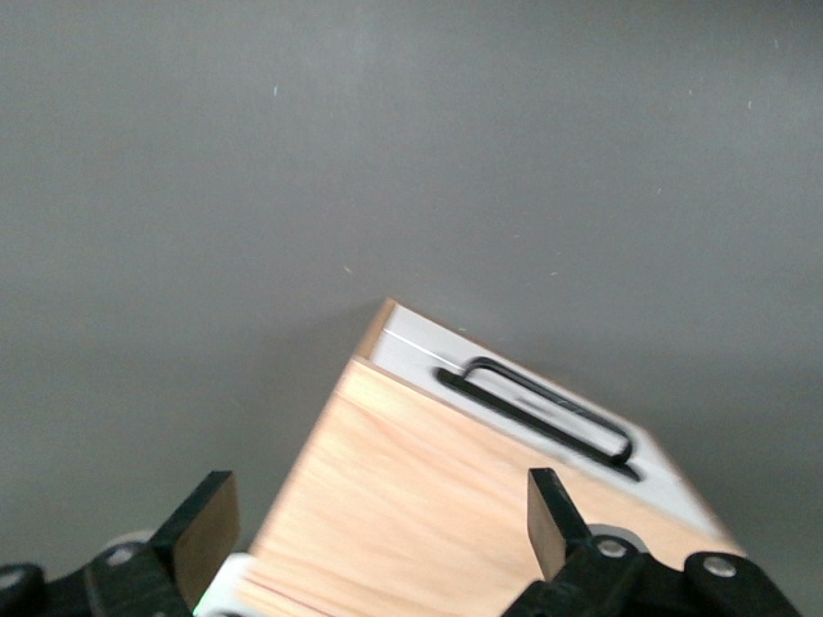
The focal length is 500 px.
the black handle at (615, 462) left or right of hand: right
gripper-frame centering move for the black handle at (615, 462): right: 0.184 meters, down: 0.091 meters
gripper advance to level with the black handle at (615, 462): 0.263 meters
